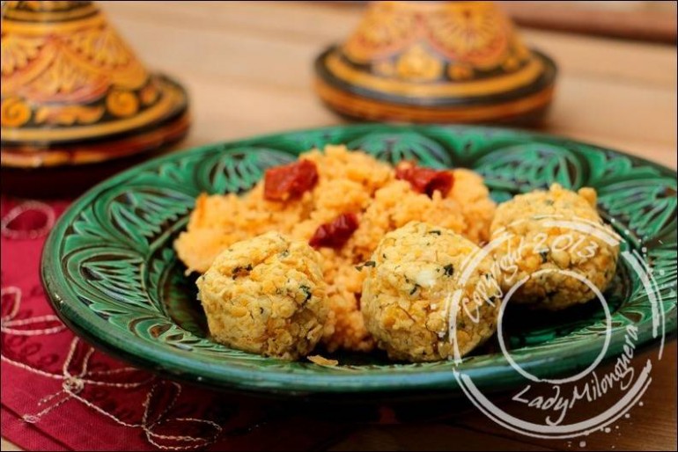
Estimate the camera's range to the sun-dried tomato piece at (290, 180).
53.3cm
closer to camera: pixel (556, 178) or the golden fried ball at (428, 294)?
the golden fried ball at (428, 294)
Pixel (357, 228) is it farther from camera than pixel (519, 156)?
nope
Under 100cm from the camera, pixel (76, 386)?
yep
